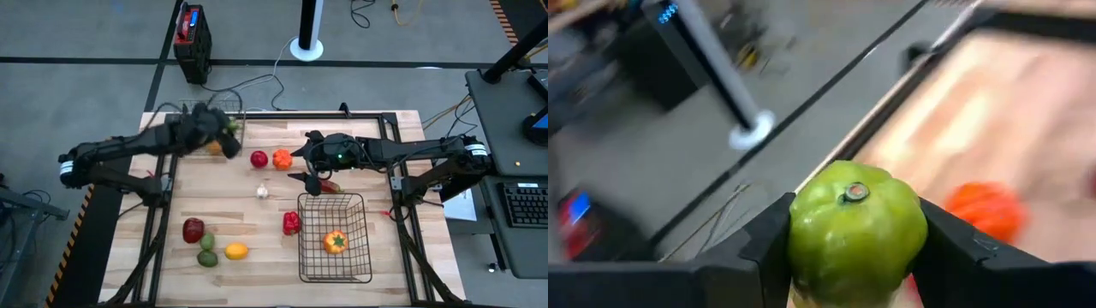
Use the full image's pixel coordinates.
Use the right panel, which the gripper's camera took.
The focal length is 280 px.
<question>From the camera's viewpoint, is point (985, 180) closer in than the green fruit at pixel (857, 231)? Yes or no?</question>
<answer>No</answer>
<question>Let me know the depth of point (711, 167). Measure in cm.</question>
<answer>Point (711, 167) has a depth from the camera of 178.6cm.</answer>
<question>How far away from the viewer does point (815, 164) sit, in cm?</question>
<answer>The distance from the camera to point (815, 164) is 159.7cm.</answer>
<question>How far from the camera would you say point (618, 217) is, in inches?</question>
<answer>The range from the camera to point (618, 217) is 54.4in.</answer>
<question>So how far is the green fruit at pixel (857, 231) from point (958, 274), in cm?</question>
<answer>distance from the green fruit at pixel (857, 231) to point (958, 274) is roughly 2.6cm</answer>
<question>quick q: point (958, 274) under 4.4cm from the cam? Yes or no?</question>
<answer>No</answer>
